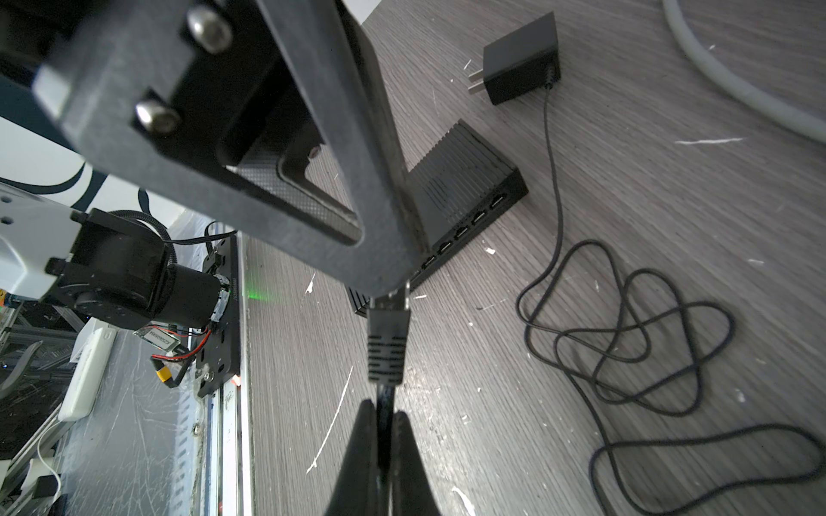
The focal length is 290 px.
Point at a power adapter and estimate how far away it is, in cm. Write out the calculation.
Pixel: (523, 58)
Endpoints: (506, 35), (534, 89)
Apparent size = sqrt((534 - 506)**2 + (89 - 35)**2) = 61 px
Real size ~ 4.3 cm
Distance = focal length * real size / apparent size = 290 * 4.3 / 61 = 20.4 cm
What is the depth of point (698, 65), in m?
0.159
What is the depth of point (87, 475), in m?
0.441
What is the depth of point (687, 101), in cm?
15.6
